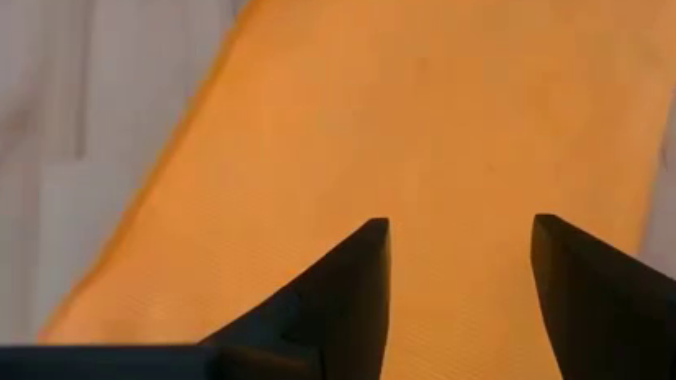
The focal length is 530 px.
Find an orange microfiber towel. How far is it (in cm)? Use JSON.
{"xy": [439, 90], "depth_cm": 22.6}
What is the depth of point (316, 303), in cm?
6.8
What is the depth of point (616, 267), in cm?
7.9
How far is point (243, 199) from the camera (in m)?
0.222
